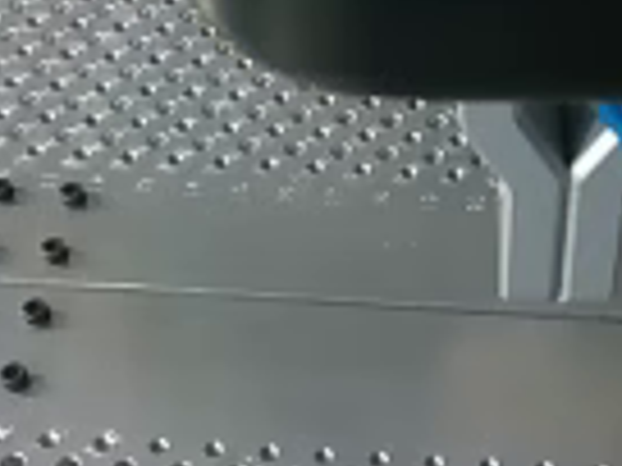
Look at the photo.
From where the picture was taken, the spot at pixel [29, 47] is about 64.9 cm away.
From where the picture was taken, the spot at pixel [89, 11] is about 66.3 cm away.
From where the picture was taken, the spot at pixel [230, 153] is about 60.0 cm away.
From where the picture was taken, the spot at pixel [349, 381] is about 52.3 cm away.
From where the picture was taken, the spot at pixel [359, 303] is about 54.5 cm away.
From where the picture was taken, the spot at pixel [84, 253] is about 57.0 cm away.
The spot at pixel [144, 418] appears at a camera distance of 52.0 cm.
